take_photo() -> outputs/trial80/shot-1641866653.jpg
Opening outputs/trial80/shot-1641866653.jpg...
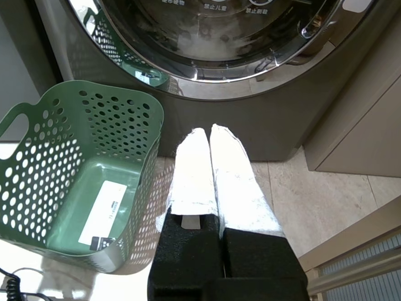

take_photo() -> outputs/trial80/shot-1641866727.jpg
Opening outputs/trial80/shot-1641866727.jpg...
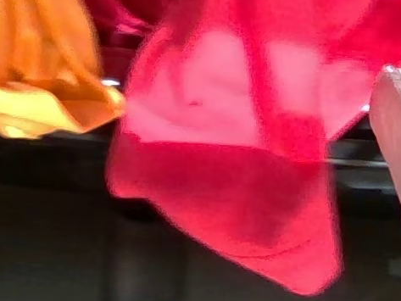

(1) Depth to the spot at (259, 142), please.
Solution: 134 mm
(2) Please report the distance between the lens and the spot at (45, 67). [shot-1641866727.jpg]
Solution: 124 mm
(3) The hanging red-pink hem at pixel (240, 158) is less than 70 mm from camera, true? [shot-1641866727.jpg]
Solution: no
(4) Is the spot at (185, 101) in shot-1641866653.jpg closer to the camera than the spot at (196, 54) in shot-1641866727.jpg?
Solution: no
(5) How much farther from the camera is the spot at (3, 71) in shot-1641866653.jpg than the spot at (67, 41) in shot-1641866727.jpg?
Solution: 518 mm
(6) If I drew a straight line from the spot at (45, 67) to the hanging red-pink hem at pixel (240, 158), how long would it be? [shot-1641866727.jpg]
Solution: 51 mm
